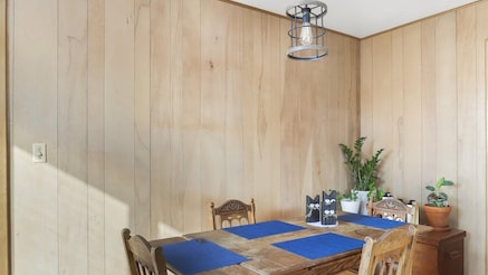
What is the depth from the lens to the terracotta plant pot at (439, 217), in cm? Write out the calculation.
Opposite edges: (423, 210), (451, 210)
Actual size across the view: about 25.3 cm
Size in the image = 451 - 423 = 28 px
Focal length: about 340 px
Distance from the camera = focal length * actual size / size in the image = 340 * 25.3 / 28 = 307.2 cm
